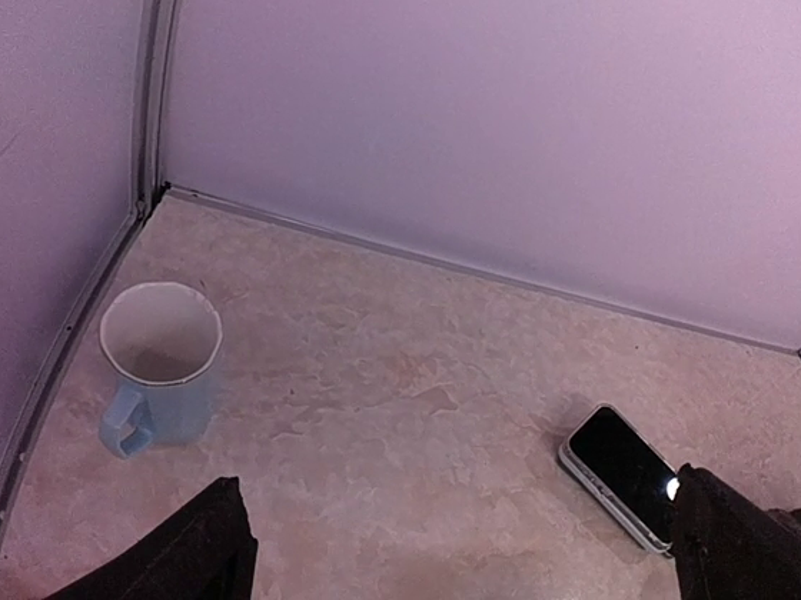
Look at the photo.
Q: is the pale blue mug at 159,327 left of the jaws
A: yes
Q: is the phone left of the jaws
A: no
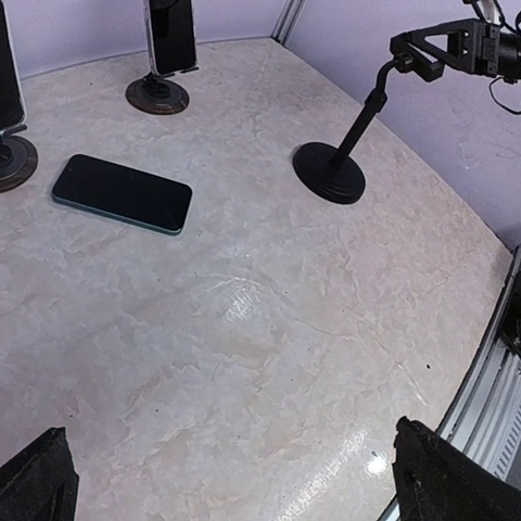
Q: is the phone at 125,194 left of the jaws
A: yes
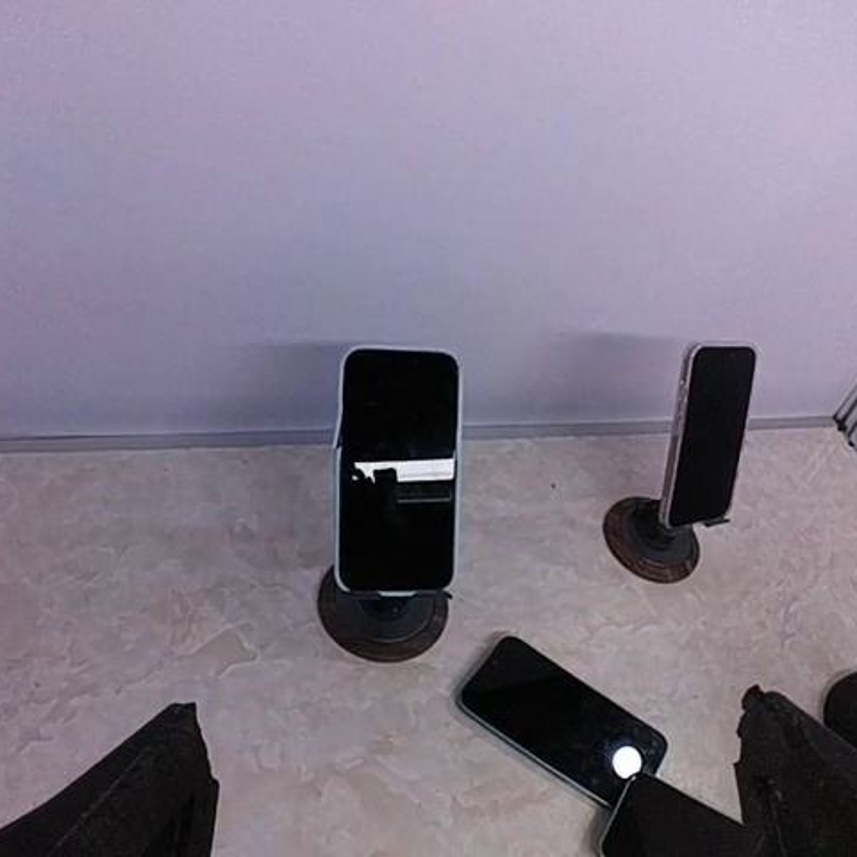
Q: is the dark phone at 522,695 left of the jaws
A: no
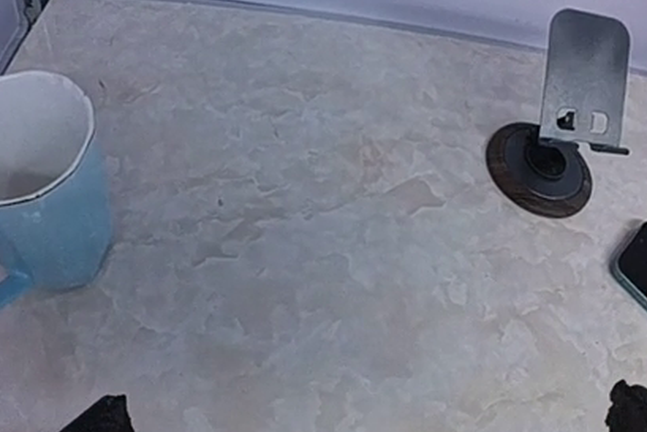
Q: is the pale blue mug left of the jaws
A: yes
